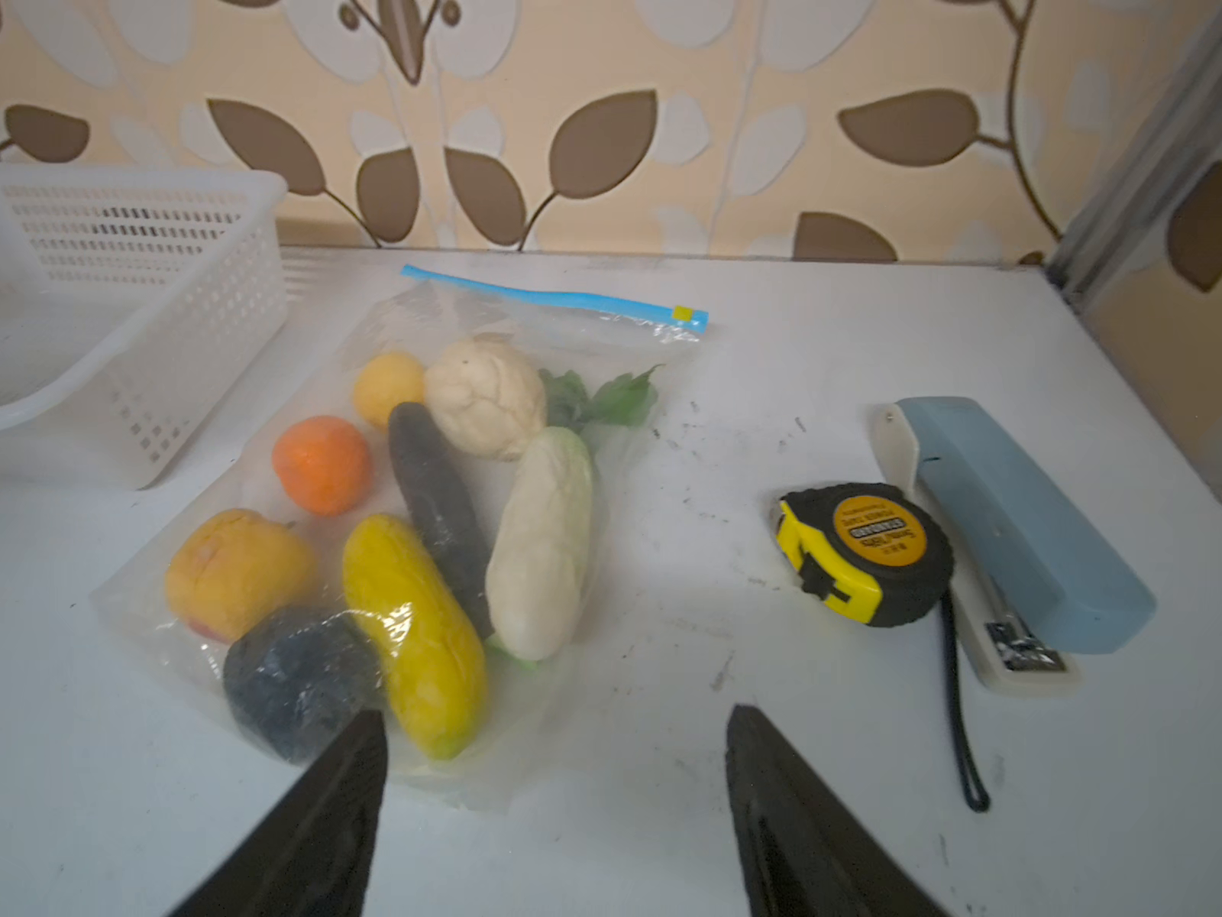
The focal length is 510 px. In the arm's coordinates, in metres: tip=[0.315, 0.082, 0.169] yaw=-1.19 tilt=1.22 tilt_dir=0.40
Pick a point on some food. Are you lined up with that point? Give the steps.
Food: at (402, 606)
Where the gripper would land if it went straight down: (570, 860)
Error right in the image ~ -0.073 m
Error up in the image ~ 0.083 m
Image right, in the arm's axes = (cos(yaw), sin(yaw)) = (cos(-1.19), sin(-1.19)) = (0.372, -0.928)
Image up, in the arm's axes = (-sin(yaw), cos(yaw)) = (0.928, 0.372)
Move = error right * image right + error up * image up = -0.073 * (0.372, -0.928) + 0.083 * (0.928, 0.372) = (0.050, 0.099) m
New position = tip + move = (0.315, 0.082) + (0.050, 0.099) = (0.365, 0.181) m
Length of the move = sqrt(0.050**2 + 0.099**2) = 0.111 m
Lined up (within 0.02 m)? 0.111 >= 0.02, so no
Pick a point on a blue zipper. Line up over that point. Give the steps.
Blue zipper: at (693, 319)
Where the gripper would land if it went straight down: (570, 860)
Error right in the image ~ 0.099 m
Error up in the image ~ 0.289 m
Image right, in the arm's axes = (cos(yaw), sin(yaw)) = (cos(-1.19), sin(-1.19)) = (0.372, -0.928)
Image up, in the arm's axes = (-sin(yaw), cos(yaw)) = (0.928, 0.372)
Move = error right * image right + error up * image up = 0.099 * (0.372, -0.928) + 0.289 * (0.928, 0.372) = (0.305, 0.016) m
New position = tip + move = (0.315, 0.082) + (0.305, 0.016) = (0.620, 0.098) m
Length of the move = sqrt(0.305**2 + 0.016**2) = 0.305 m
Lined up before moving (within 0.02 m)? 0.305 >= 0.02, so no
